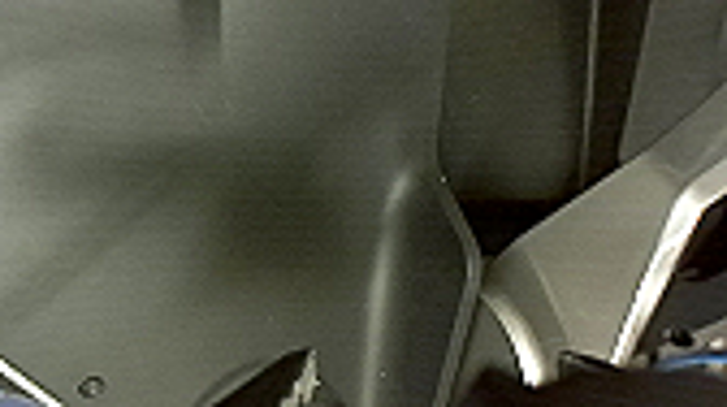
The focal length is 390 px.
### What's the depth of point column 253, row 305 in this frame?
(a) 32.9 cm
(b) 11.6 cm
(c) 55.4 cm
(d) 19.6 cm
(d)

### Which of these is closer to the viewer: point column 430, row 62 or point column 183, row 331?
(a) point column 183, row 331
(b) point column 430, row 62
(a)

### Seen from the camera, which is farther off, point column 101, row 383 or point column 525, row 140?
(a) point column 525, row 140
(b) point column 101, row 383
(a)

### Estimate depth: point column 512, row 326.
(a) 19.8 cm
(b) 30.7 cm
(a)

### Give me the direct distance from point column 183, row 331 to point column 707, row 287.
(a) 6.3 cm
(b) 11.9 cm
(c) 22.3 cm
(c)

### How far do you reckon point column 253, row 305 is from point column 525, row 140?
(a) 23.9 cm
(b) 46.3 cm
(a)

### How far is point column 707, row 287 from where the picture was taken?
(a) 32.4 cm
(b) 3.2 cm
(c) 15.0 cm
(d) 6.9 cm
(c)

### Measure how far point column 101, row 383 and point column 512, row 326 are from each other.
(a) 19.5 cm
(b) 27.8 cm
(a)

